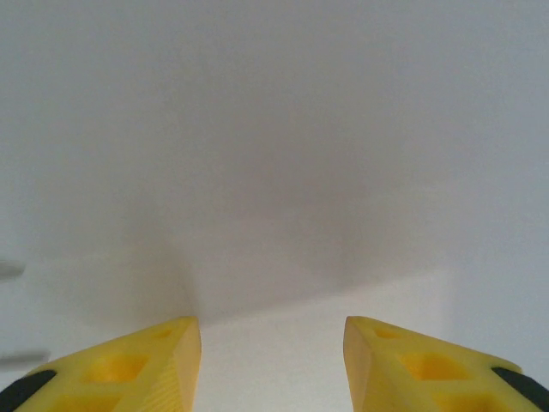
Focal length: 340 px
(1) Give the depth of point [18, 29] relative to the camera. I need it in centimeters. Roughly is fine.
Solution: 8 cm
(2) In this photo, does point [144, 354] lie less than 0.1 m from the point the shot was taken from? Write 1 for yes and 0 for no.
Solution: 1
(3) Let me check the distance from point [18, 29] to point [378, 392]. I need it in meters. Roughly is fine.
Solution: 0.11 m
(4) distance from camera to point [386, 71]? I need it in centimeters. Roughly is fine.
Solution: 10 cm
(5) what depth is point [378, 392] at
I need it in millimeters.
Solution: 66 mm
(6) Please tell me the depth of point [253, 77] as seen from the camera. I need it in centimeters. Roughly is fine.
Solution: 9 cm
